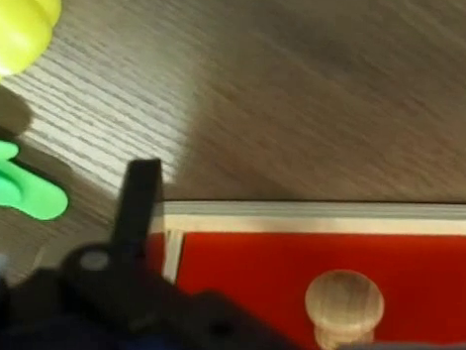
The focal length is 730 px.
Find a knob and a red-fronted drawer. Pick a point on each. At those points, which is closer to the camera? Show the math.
Knob: pixel (344, 301), depth ≈ 20.5 cm
Red-fronted drawer: pixel (433, 287), depth ≈ 22.8 cm
Depths: 20.5 < 22.8
Closer: knob
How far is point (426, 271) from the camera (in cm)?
23.4
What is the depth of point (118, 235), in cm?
12.4
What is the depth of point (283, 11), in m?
0.231
